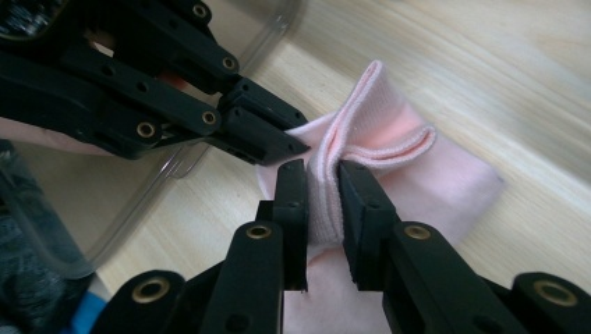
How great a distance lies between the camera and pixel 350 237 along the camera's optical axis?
0.272 ft

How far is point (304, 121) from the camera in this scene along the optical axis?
13.5cm

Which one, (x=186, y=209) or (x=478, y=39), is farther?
(x=186, y=209)

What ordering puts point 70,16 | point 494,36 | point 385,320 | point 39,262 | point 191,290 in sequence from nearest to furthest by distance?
point 191,290 → point 70,16 → point 385,320 → point 494,36 → point 39,262

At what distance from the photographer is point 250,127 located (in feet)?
0.390

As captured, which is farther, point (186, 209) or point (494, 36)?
point (186, 209)

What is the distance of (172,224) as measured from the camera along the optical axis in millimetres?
172

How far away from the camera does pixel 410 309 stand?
6.2cm

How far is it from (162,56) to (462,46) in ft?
0.438

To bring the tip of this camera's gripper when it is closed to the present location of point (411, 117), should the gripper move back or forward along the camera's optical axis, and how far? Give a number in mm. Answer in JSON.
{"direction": "forward", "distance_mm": 19}

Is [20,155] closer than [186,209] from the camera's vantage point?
No

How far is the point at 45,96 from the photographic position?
0.081 m

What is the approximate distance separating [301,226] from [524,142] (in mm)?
113

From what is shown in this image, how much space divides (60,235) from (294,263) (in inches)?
7.44

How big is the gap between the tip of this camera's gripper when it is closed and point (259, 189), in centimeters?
5.4

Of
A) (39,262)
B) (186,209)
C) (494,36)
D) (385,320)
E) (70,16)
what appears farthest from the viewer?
(39,262)

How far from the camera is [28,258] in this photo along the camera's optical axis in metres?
0.207

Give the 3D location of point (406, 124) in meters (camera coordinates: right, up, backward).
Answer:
(0.046, 0.017, -0.125)

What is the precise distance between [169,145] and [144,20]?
1.73 inches

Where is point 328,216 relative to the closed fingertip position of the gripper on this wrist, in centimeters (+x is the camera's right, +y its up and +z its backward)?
(0.1, -0.9, 1.9)

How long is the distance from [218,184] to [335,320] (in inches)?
3.58

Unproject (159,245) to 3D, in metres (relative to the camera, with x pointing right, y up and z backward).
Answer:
(-0.077, -0.045, -0.172)

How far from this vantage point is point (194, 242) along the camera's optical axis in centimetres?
16.5

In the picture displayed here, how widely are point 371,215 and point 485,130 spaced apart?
94 mm

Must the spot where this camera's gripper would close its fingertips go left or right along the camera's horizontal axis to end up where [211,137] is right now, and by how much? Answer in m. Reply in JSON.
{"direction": "left", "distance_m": 0.041}

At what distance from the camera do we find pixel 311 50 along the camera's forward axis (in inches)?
6.50

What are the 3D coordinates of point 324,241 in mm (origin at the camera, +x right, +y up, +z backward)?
(9, -23, -94)
